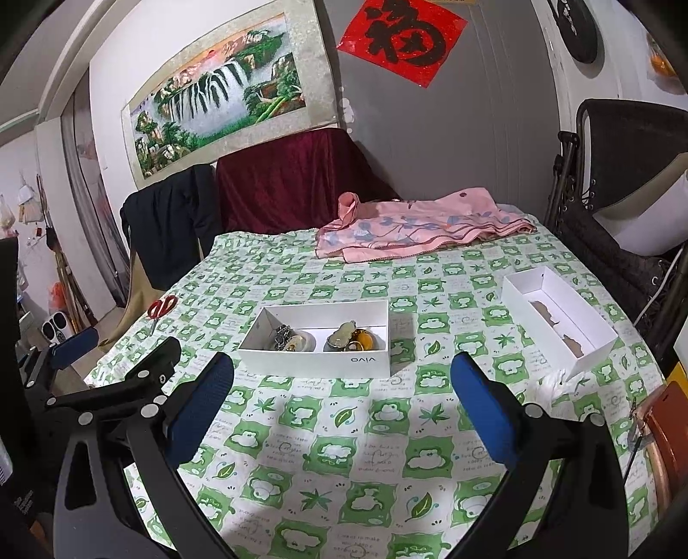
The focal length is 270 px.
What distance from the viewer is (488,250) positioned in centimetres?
48.5

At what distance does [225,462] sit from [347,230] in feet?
1.846

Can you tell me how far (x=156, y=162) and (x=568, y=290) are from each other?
1566 millimetres

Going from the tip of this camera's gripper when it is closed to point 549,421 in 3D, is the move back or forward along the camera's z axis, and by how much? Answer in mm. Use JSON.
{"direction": "back", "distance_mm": 74}

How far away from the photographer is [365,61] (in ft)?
2.096

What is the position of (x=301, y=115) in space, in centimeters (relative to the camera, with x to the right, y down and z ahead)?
(-13.6, -55.8, 75.6)

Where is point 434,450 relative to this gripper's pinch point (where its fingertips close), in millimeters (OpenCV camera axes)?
(84, 119, 68)

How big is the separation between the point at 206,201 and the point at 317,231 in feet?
1.733

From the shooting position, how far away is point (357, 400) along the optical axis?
0.268 m

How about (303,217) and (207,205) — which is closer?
(303,217)

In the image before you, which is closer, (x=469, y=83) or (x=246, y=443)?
(x=246, y=443)

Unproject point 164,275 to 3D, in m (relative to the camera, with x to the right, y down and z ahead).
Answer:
(-0.784, -0.025, 0.980)

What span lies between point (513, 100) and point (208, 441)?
110.1cm

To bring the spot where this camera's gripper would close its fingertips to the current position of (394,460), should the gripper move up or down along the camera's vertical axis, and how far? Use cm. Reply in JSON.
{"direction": "down", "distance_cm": 12.7}

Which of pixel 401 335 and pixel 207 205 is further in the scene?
pixel 207 205

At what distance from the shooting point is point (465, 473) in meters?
0.167

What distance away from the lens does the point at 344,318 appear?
1.209ft

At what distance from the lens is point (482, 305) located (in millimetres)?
355

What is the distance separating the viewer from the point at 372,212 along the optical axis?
2.554 ft

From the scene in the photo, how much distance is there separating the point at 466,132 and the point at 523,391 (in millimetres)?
789

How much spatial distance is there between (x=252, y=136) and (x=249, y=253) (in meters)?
0.472

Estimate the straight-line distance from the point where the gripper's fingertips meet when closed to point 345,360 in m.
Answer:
0.161

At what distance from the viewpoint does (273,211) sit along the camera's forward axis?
0.773 meters

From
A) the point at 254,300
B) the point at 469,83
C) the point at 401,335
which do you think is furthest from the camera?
the point at 469,83

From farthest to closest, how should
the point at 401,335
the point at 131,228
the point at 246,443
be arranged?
the point at 131,228, the point at 401,335, the point at 246,443

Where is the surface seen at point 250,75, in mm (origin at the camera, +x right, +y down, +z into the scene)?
(-330, -740, 694)

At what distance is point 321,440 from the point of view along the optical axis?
9.09 inches
